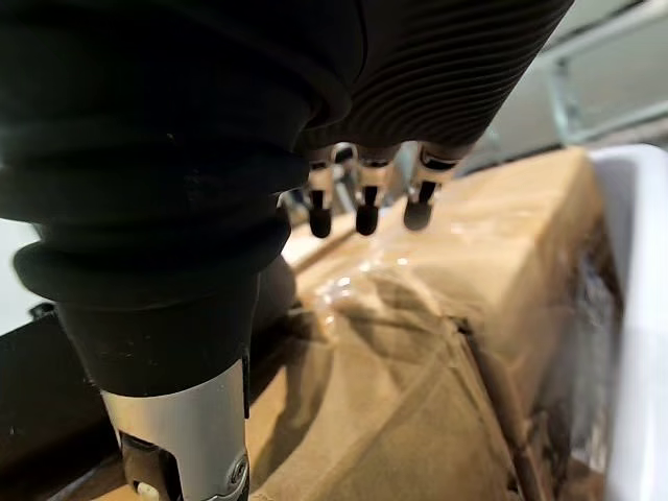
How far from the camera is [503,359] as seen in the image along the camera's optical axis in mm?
108

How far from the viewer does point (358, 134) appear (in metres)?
0.089

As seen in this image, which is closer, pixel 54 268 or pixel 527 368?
pixel 54 268

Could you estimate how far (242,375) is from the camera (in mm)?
75

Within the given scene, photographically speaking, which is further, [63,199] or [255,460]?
[255,460]

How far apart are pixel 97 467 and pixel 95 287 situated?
0.120 meters

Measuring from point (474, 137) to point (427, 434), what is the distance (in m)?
0.090

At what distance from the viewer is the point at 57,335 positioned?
0.404 feet

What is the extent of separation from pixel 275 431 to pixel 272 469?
0.012 m

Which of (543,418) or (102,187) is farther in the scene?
(543,418)

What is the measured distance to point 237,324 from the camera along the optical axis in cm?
6.3

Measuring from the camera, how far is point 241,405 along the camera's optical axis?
0.247 feet

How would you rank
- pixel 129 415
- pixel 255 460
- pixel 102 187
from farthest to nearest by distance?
pixel 255 460 → pixel 129 415 → pixel 102 187

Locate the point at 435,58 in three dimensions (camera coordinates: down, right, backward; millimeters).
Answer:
(-39, 21, -61)

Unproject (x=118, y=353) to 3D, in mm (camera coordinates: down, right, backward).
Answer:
(16, -36, -56)

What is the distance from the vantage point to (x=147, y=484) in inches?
2.76

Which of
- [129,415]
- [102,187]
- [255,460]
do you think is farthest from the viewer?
[255,460]

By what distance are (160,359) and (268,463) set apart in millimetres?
59

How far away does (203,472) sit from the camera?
0.230 ft

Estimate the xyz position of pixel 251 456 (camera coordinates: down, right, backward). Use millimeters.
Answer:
(61, -23, -101)

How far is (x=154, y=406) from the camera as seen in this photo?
6.2 centimetres

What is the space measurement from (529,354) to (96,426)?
0.170 metres
